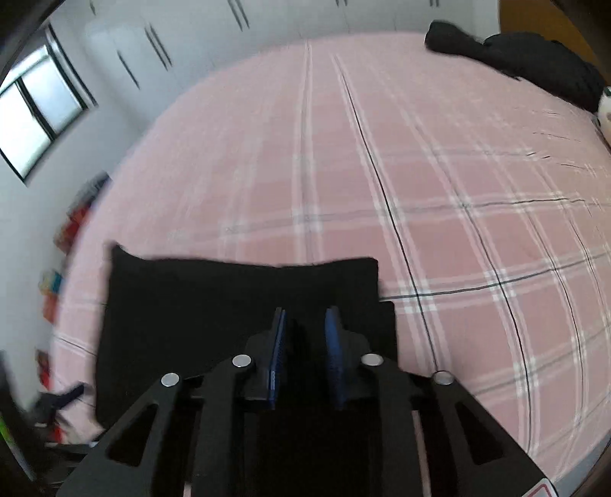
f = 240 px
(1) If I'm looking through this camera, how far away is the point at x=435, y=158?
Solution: Around 0.26 metres.
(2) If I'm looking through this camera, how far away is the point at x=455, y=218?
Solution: Around 0.21 metres.
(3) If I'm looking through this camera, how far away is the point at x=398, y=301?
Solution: Around 0.18 metres.
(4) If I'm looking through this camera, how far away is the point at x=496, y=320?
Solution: Around 0.15 metres.
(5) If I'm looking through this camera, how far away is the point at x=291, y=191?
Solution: Around 0.28 metres.
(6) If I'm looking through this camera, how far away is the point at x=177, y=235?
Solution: Around 0.30 metres.
